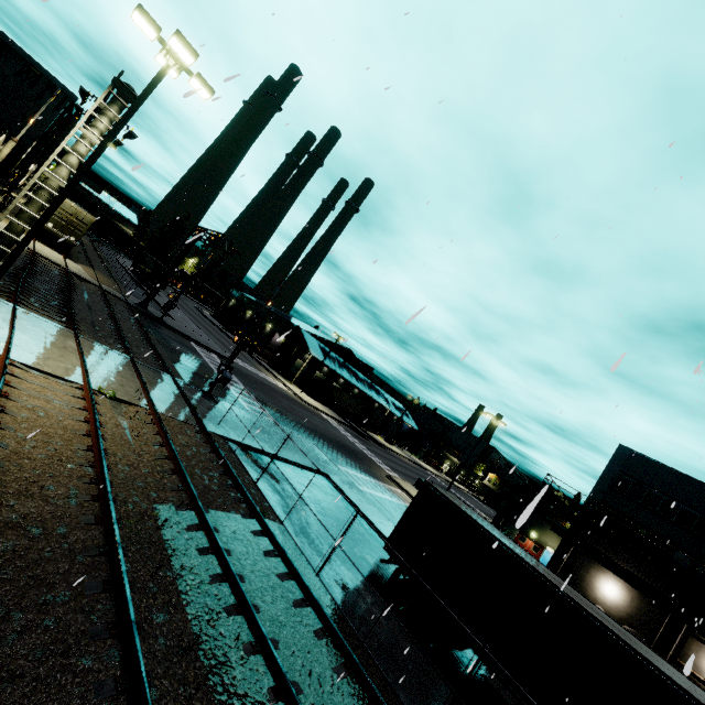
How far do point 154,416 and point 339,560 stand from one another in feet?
26.9

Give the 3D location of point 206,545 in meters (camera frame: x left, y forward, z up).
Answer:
(3.26, 7.88, -4.32)

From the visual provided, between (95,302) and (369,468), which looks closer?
(95,302)

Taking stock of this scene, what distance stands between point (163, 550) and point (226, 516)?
8.09ft

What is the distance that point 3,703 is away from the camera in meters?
3.68

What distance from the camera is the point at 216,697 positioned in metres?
5.18

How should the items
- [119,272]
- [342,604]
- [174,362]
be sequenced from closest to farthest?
[342,604] < [174,362] < [119,272]

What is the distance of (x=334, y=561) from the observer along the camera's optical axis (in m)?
12.1

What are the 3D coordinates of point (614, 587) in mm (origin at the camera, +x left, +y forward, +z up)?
(-21941, 29562, -19724)

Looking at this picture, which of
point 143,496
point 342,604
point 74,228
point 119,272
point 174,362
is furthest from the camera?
point 119,272

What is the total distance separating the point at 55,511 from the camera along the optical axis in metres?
6.22

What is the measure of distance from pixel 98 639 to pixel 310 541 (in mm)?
7683

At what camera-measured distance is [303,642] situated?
7105mm

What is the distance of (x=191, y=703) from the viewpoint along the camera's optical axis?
485cm

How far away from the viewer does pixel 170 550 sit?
7.28 metres

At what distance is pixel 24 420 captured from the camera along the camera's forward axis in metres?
7.96

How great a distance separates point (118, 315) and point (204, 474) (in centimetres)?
1809

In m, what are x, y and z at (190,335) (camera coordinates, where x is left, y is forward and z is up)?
(15.74, 34.16, 1.65)

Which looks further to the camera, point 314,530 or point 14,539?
point 314,530

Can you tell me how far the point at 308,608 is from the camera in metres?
8.16

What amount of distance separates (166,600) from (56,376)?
8210mm

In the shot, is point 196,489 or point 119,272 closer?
point 196,489

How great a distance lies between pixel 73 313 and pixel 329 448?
62.1 ft
